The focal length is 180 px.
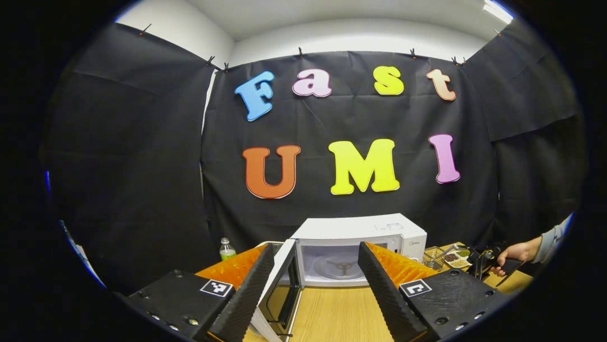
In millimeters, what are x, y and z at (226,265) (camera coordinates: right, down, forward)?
(-55, 74, 100)

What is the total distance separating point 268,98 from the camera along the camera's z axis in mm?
947

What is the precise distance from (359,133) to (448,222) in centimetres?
73.2

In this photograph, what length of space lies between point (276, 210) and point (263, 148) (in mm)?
365

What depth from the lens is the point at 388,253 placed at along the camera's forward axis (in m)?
0.11

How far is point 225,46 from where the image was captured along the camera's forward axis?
49.68 inches

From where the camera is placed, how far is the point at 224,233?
34.88 inches

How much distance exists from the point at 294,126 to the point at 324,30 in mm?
1063

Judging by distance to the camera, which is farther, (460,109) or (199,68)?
(199,68)

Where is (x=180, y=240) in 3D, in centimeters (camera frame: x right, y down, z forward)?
(-64.3, 40.3, 69.7)

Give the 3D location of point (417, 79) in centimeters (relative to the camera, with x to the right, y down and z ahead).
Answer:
(68.8, -64.3, 80.0)

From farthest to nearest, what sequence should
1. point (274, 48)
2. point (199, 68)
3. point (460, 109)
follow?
1. point (274, 48)
2. point (199, 68)
3. point (460, 109)

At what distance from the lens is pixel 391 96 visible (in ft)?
2.72

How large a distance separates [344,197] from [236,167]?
1.915 feet

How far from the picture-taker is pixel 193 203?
2.676ft

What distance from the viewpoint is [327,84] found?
2.954 ft

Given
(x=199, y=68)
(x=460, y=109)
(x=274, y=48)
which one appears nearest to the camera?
(x=460, y=109)

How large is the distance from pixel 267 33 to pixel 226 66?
642 millimetres

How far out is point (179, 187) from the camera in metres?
0.76

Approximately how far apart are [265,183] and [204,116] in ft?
2.02

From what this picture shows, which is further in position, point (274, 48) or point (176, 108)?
point (274, 48)

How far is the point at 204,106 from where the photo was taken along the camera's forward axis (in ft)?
2.99
